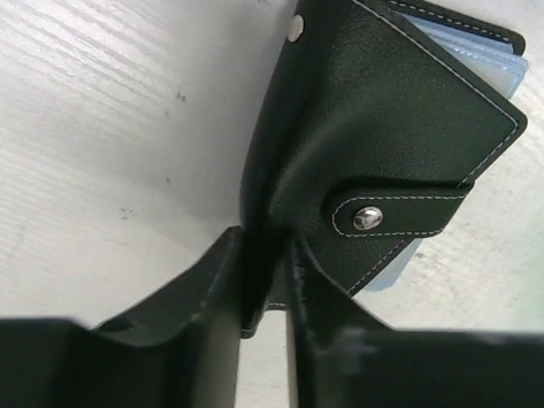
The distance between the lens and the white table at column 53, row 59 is 13 centimetres.
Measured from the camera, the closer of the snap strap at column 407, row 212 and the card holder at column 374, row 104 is the card holder.
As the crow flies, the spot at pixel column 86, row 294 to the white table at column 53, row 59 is 9 centimetres.
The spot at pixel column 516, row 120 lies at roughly 13 centimetres from the camera.
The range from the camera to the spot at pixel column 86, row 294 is 17 centimetres.
